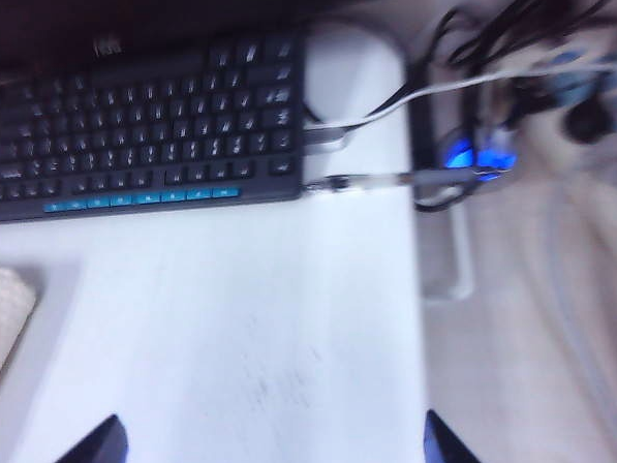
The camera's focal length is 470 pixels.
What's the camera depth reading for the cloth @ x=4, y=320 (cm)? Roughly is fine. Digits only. 34
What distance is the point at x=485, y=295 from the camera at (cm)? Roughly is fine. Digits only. 33
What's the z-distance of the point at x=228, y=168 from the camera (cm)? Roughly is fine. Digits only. 36
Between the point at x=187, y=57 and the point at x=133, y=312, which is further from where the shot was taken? point at x=187, y=57
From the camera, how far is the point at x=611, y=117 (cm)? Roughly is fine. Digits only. 32
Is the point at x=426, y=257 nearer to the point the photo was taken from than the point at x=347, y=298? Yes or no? no
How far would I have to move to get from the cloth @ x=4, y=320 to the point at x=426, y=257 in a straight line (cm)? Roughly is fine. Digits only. 31
